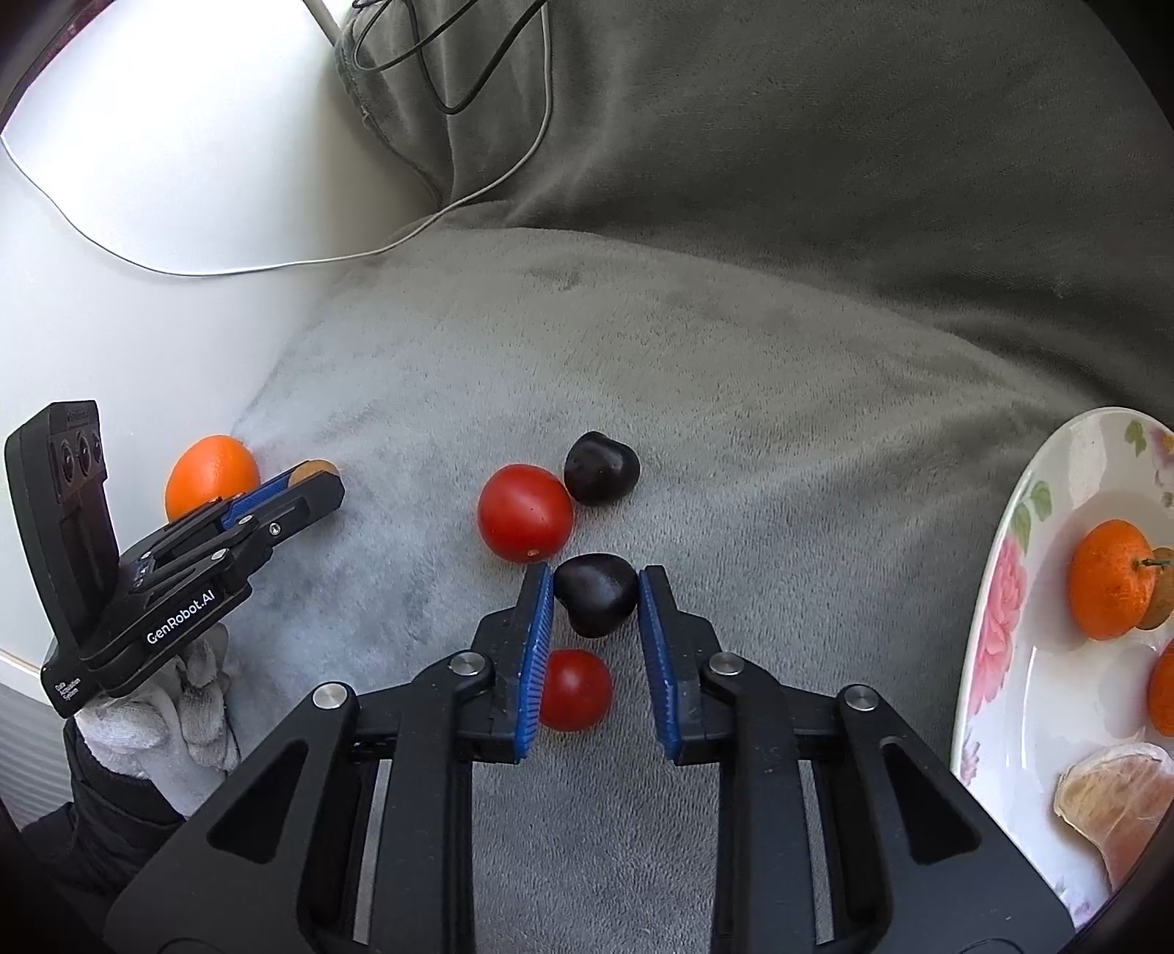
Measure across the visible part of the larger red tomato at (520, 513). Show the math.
True size: about 3.1 cm
Edges: (478, 513), (572, 513)
Size in the image = 572 - 478 = 94 px
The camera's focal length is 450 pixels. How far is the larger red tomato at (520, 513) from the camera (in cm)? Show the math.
Distance = focal length * true size / size in the image = 450 * 3.1 / 94 = 14.8 cm
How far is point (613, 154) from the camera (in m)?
0.20
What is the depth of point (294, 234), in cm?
26.9
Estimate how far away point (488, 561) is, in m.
0.16
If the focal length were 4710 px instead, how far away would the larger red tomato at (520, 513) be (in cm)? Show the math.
Distance = focal length * true size / size in the image = 4710 * 3.1 / 94 = 155.3 cm
